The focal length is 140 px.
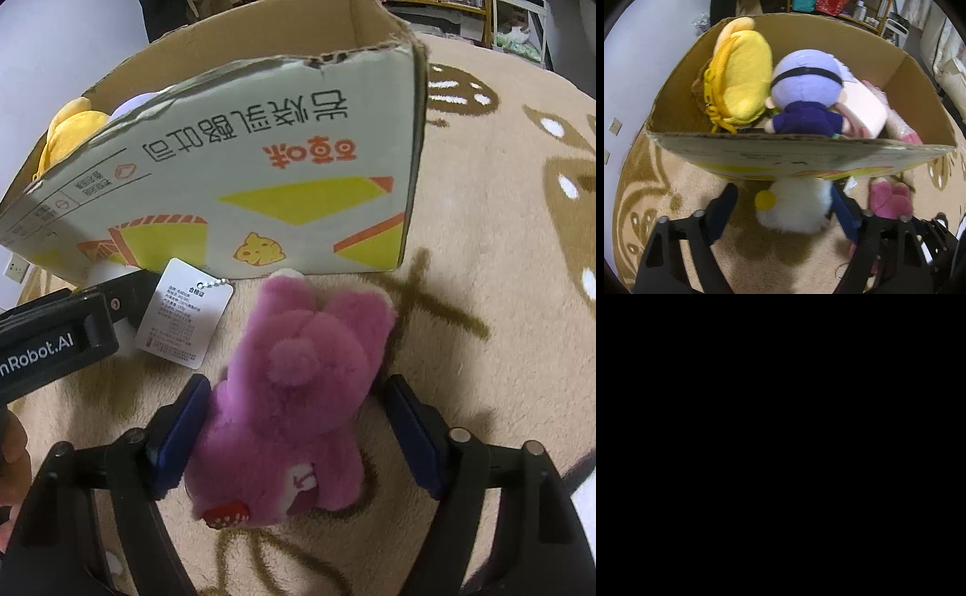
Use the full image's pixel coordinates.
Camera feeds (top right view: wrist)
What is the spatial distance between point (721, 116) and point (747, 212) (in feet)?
0.315

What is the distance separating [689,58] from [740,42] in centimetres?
3.8

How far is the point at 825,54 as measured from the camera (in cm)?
10.0

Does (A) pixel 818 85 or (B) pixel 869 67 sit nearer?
(A) pixel 818 85

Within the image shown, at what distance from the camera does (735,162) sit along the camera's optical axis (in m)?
0.066

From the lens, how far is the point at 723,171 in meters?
0.094

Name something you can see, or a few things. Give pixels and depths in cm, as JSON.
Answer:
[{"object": "fluffy white round plush toy", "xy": [796, 206], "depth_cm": 9.7}]

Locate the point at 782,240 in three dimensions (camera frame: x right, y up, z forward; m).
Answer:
(-0.001, -0.093, 0.119)

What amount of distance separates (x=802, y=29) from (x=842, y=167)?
0.144 metres

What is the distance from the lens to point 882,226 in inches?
2.14

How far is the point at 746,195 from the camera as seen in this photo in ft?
0.443

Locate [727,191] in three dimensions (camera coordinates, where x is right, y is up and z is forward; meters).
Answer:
(-0.040, -0.031, 0.091)

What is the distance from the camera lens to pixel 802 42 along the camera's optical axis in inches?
4.98

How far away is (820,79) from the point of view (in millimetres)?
93

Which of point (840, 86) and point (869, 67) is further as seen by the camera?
point (869, 67)

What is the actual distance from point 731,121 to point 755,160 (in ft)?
0.208

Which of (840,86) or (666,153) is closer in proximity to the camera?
(840,86)

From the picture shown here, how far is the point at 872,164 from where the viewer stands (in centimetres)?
7.0
